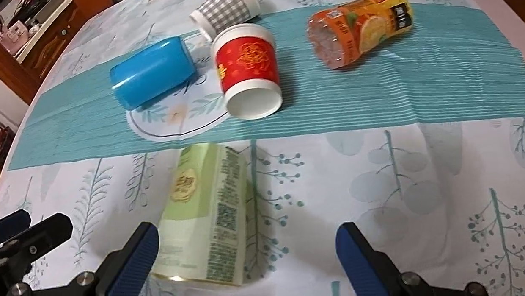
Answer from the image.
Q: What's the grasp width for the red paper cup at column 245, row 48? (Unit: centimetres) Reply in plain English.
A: My estimate is 5.5 cm.
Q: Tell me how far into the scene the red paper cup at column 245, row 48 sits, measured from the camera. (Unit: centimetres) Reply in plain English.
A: Close to 22.8 cm.
